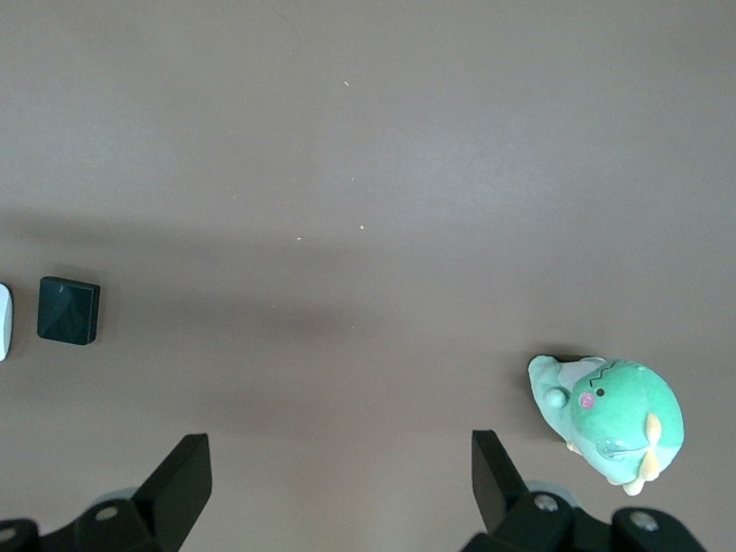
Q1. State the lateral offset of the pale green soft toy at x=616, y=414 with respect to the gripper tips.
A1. 25.4 cm right

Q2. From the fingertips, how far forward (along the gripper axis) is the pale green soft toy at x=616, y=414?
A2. Approx. 25.6 cm

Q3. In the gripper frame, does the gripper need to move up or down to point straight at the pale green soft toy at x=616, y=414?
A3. Down

